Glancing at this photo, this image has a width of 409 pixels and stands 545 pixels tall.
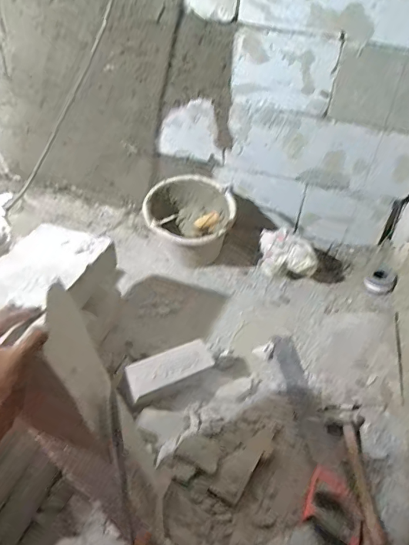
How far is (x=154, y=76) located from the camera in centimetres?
131.3

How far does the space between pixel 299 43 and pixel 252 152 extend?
324mm

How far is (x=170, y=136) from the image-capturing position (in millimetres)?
1409

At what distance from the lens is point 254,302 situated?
1.324 metres

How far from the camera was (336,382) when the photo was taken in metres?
1.098

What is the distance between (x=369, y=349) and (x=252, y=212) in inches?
24.19

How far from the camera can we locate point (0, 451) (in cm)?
75.1

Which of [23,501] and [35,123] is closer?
[23,501]

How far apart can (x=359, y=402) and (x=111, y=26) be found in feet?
3.879

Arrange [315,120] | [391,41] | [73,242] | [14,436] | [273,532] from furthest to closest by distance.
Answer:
[315,120] → [391,41] → [73,242] → [273,532] → [14,436]

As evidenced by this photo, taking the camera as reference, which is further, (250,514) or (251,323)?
(251,323)

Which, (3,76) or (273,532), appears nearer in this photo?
(273,532)

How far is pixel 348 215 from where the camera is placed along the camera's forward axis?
1.419m

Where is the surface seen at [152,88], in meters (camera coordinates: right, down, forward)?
(-0.154, -0.547, 1.338)

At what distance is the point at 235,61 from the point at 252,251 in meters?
0.595

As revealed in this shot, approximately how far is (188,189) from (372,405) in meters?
0.824

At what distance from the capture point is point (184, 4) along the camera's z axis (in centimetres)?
117.2

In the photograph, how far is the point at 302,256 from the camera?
4.281 feet

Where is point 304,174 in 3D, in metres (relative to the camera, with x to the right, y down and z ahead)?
(0.315, -0.306, 1.383)

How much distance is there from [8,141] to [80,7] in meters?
0.545

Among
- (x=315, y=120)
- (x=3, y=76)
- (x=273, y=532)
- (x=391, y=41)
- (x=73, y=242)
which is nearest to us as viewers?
(x=273, y=532)

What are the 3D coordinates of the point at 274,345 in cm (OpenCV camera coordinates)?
(19.6, 20.6, 120.7)

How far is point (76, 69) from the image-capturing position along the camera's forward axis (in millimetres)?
1353
